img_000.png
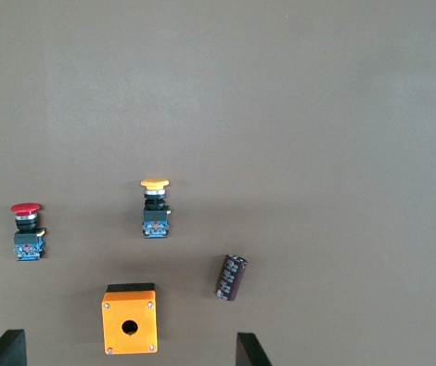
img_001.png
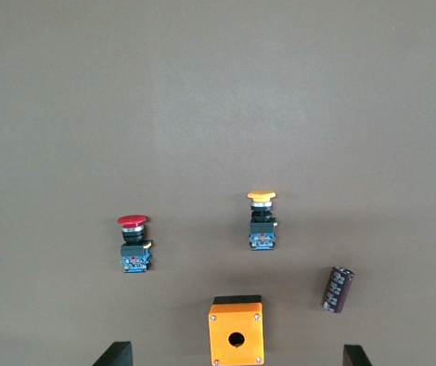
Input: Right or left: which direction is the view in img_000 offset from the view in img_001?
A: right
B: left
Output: A
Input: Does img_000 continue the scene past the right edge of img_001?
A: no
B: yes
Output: B
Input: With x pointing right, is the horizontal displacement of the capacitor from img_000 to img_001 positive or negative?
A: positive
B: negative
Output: A
